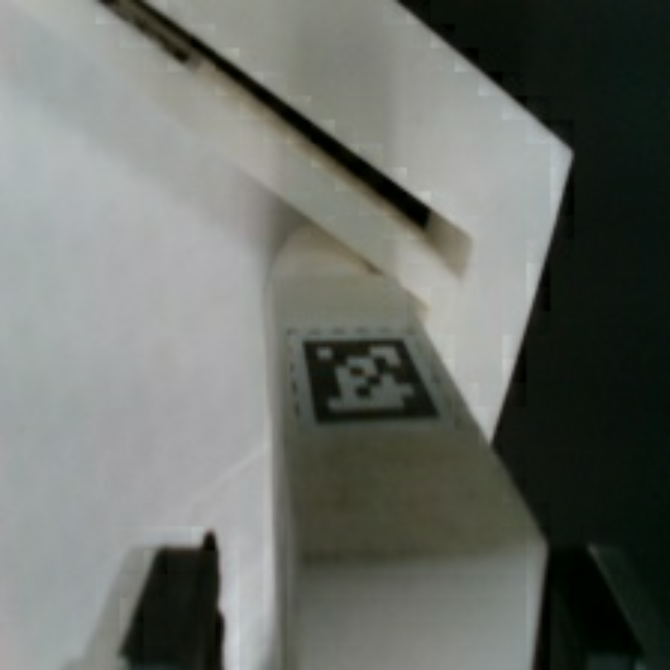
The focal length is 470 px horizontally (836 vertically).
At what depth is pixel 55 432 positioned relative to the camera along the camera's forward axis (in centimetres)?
13.5

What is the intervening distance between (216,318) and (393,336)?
61 millimetres

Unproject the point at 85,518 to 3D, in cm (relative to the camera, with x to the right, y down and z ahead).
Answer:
(-7.6, 3.2, 14.1)

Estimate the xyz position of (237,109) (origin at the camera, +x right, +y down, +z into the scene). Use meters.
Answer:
(-0.022, -0.027, 0.102)

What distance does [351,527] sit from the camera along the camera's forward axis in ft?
0.198

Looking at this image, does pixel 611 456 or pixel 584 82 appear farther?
pixel 611 456

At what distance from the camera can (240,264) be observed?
135 millimetres

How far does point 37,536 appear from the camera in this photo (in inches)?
5.50

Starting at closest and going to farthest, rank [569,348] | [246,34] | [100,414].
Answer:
1. [246,34]
2. [100,414]
3. [569,348]

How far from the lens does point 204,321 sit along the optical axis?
0.136 m

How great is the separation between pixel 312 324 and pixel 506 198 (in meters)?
0.053

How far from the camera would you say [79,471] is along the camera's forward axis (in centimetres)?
13.8

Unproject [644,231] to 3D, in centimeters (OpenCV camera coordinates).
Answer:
(10.1, -1.8, 15.7)

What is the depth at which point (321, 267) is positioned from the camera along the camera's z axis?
0.120m

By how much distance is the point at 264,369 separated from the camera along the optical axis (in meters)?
0.142

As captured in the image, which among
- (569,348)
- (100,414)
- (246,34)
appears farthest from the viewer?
(569,348)

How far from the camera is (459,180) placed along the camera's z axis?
0.112m

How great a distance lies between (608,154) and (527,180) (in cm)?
5.3

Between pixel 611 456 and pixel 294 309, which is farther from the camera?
pixel 611 456

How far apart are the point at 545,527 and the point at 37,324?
0.169 metres

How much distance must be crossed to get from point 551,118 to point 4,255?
15.5cm

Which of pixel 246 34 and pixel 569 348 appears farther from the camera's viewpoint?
pixel 569 348
